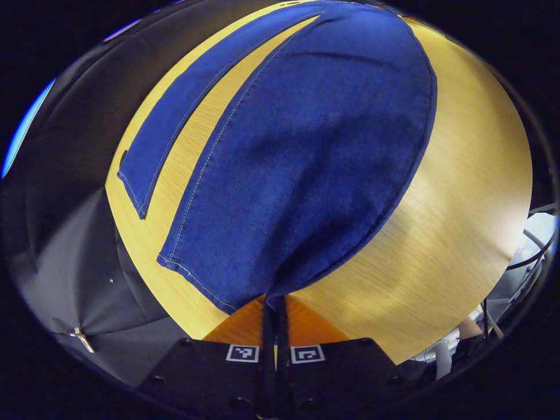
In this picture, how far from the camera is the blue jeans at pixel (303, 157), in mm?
133 millimeters

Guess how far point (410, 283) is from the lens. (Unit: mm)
99 millimeters

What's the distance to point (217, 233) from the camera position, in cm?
16.3 centimeters

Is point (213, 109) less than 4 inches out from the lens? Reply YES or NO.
NO

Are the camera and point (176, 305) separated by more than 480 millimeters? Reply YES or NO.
NO

